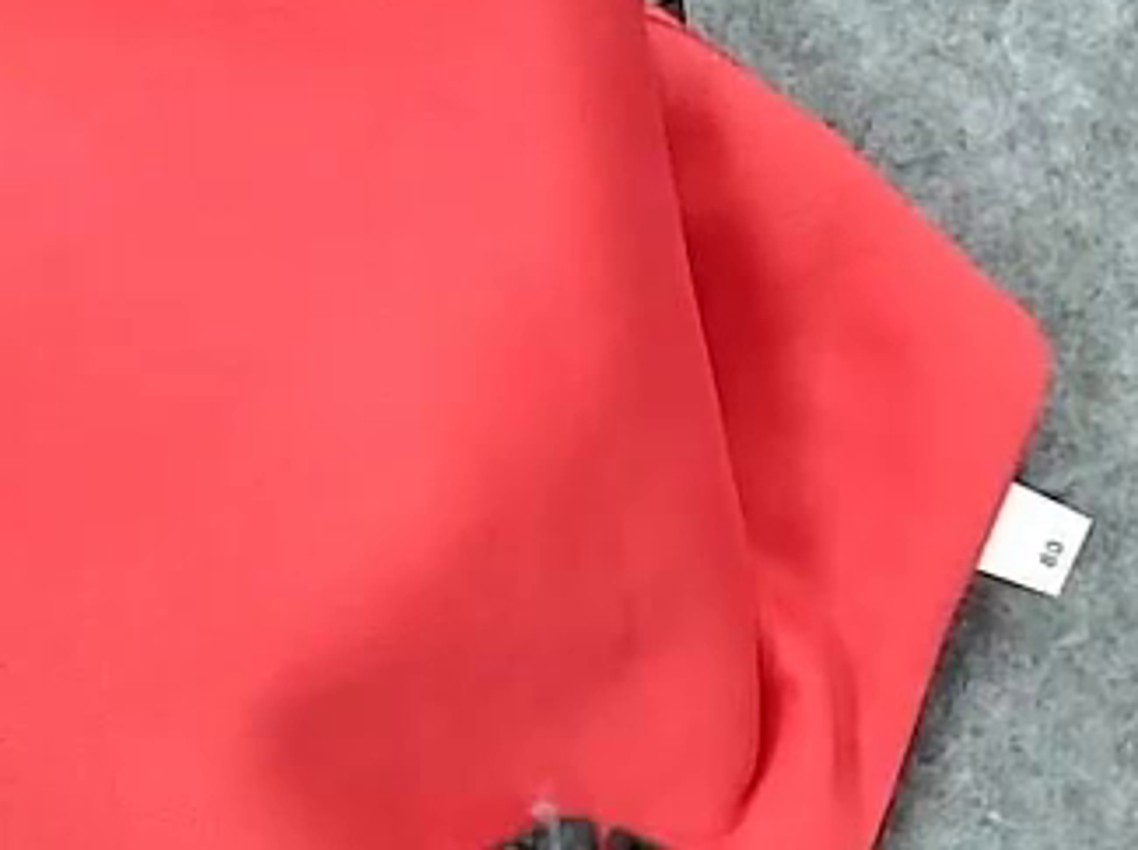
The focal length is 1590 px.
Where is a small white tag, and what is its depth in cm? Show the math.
Pixel: (1038, 536)
Edge pixels: (1016, 583), (1054, 501)
Apparent size = √((1054 − 1016)² + (583 − 501)²) = 90 px
Real size ≈ 1.5 cm
Depth = focal length × real size ÷ apparent size = 1590 × 1.5 ÷ 90 = 26.5 cm
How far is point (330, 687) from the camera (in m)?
0.203
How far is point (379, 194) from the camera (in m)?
0.201
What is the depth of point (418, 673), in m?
0.210
